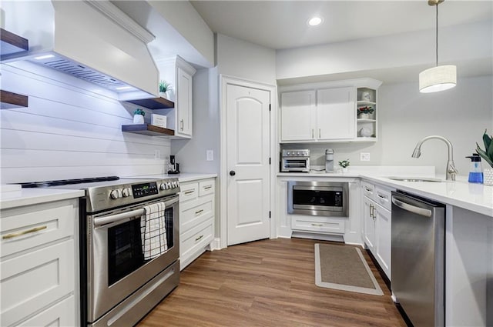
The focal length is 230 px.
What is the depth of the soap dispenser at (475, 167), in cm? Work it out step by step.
Endpoints: (473, 153), (476, 183)
True span ~ 22.8 cm
Apparent span = sqrt((476 - 473)**2 + (183 - 153)**2) = 30 px
Distance = focal length * true span / apparent span = 230 * 22.8 / 30 = 174.8 cm
